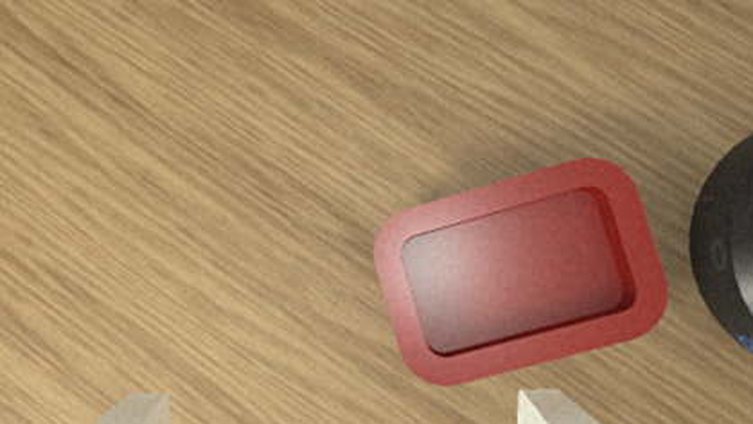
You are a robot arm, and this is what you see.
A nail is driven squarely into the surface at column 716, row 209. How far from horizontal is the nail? approximately 0°
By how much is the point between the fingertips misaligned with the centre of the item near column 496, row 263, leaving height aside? approximately 0.05 meters
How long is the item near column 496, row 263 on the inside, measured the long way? approximately 0.07 meters
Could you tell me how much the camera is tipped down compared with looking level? approximately 85°
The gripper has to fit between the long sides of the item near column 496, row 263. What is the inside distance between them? approximately 0.04 meters
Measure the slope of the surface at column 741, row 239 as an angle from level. approximately 45°
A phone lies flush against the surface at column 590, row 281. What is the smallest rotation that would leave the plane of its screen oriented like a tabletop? approximately 0°
